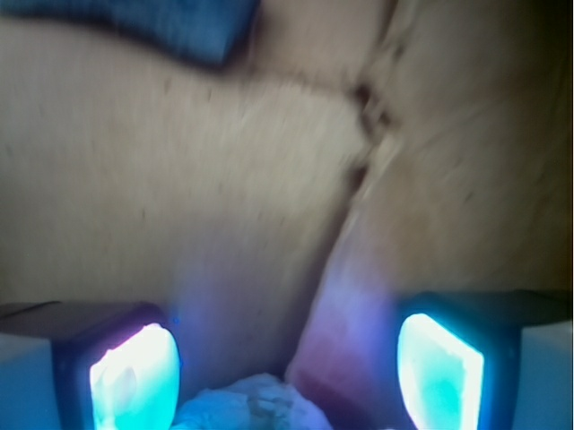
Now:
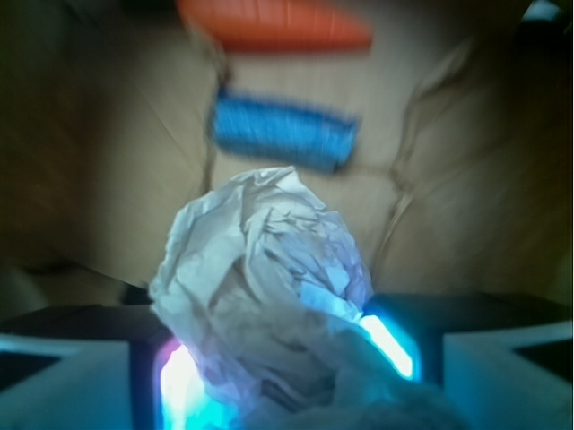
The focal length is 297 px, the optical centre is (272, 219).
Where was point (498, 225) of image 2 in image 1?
[530, 220]
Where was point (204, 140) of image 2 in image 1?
out of view
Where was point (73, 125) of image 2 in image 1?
out of view
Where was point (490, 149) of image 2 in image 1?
[528, 77]
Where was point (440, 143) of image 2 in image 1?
[456, 44]
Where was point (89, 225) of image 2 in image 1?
out of view
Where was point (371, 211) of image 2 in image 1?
[308, 172]
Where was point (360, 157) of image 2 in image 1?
[293, 43]
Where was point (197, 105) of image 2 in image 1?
out of view
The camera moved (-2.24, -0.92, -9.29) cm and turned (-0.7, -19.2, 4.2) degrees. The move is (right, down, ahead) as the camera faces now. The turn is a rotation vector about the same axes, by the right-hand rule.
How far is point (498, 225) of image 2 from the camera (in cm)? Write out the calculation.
Match in image 1: (530, 220)
Lens distortion: too large to triangulate
Estimated depth ≈ 14.0 cm
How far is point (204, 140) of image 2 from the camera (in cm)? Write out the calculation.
Match in image 1: out of view, so can't triangulate
Estimated depth ≈ 16.2 cm
